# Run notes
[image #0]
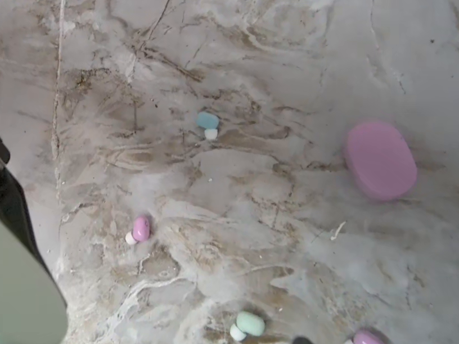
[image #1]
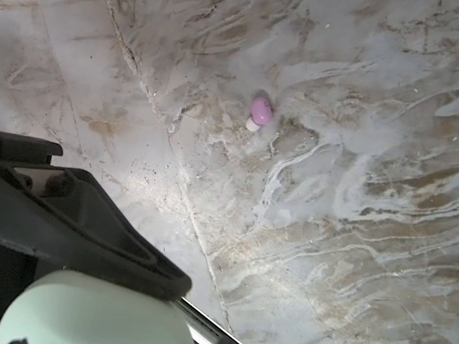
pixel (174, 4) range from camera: 34.6 cm
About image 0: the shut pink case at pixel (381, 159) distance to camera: 34.3 cm
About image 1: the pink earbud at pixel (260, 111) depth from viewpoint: 33.4 cm
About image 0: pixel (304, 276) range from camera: 34.4 cm
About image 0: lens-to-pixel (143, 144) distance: 38.1 cm
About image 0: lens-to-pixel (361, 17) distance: 40.4 cm
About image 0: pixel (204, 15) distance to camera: 41.8 cm
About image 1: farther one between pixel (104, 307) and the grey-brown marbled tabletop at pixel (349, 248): the grey-brown marbled tabletop at pixel (349, 248)
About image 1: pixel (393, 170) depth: 33.4 cm
